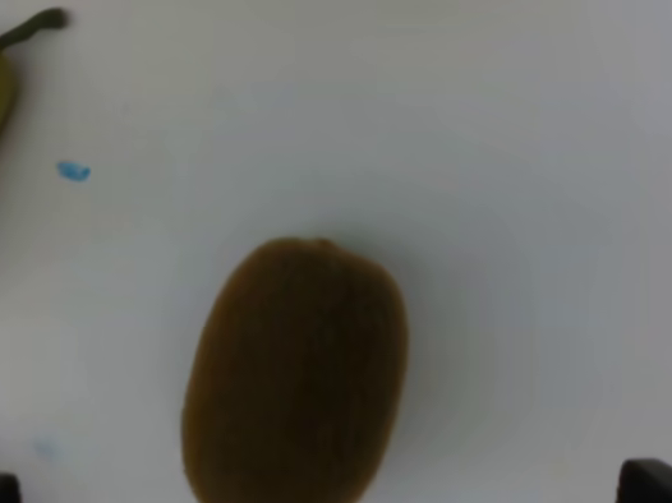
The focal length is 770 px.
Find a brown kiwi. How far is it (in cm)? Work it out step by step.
Location: (297, 379)
Endpoints: (195, 363), (394, 413)
Size in the image = √((394 − 195)² + (413 − 363)²) = 205 px
Actual size ≈ 5.5 cm
Distance = focal length × actual size ÷ size in the image = 770 × 5.5 ÷ 205 = 20.7 cm
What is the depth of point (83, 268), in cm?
23.7
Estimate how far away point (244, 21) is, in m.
0.238
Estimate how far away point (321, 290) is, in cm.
19.3
